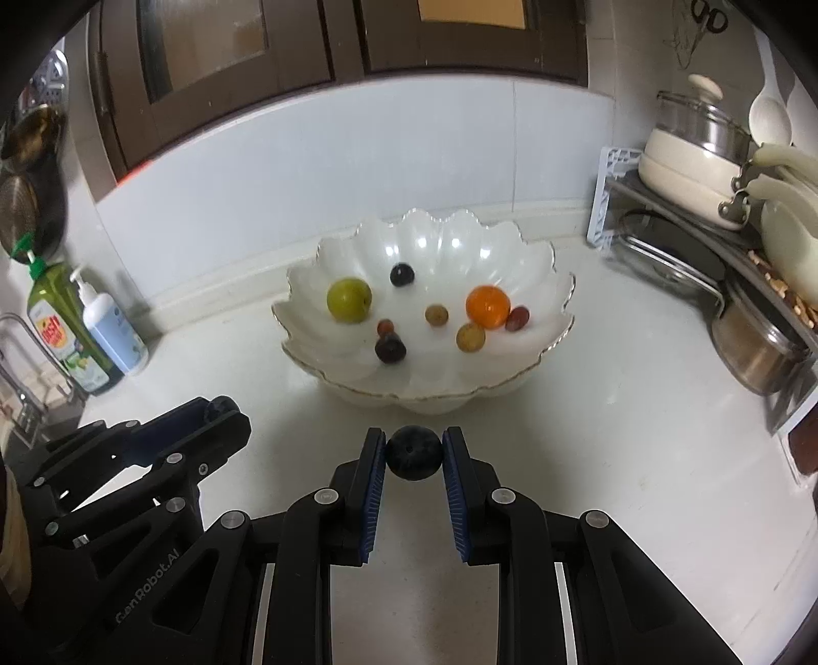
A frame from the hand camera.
Question: Which has fewer pixel columns between it and the image's left edge: the orange at column 486, row 303 or the green fruit at column 350, row 294?
1. the orange 2. the green fruit
Answer: 2

Question: Split the photo with one vertical cut so the green fruit at column 350, row 294 and the orange at column 486, row 303 land in different parts: is the green fruit at column 350, row 294 in the right or left part?
1. left 2. right
Answer: 1

